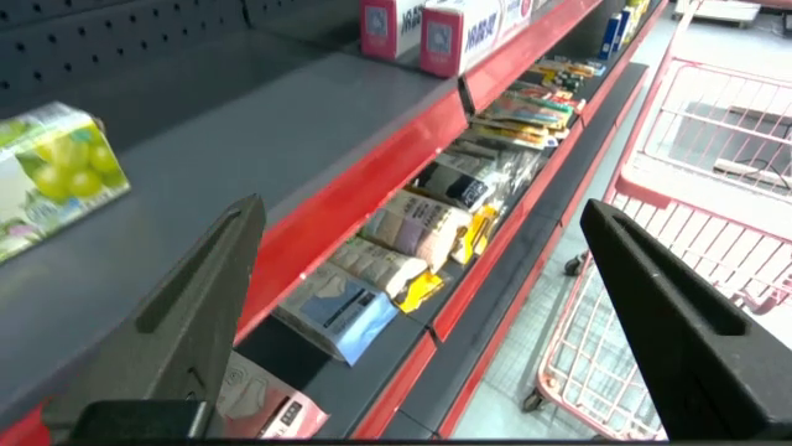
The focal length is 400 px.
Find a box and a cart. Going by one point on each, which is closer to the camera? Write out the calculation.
Box: pixel (337, 310), depth ≈ 60.2 cm
Cart: pixel (722, 159), depth ≈ 173.4 cm
Depths: 60.2 < 173.4
Closer to the camera: box
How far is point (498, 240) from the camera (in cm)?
77.3
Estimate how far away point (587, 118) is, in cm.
112.9
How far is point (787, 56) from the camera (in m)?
2.64
